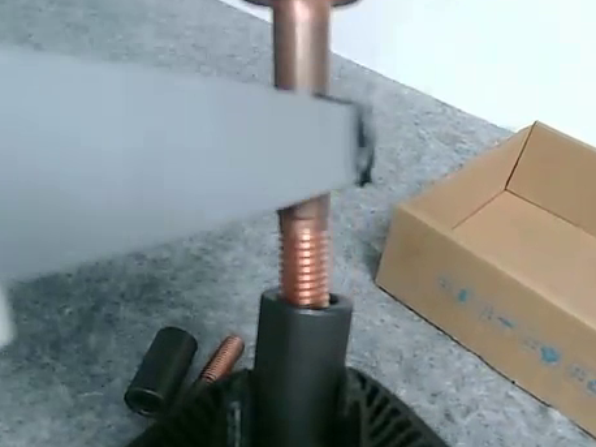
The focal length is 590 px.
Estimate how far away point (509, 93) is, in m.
0.46
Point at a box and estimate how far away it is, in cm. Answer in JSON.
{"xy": [544, 304], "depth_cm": 24.0}
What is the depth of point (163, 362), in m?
0.23
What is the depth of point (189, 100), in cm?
6.9
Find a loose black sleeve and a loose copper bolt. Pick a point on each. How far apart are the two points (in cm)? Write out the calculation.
Loose black sleeve: pixel (160, 368), depth ~ 22.9 cm
Loose copper bolt: pixel (220, 357), depth ~ 24.6 cm
Difference across the image ~ 2.0 cm
Depth difference = 24.6 - 22.9 = 1.7 cm
Straight-line distance = sqrt(difference across the image**2 + depth difference**2) = sqrt(2.0**2 + 1.7**2) = 2.6 cm
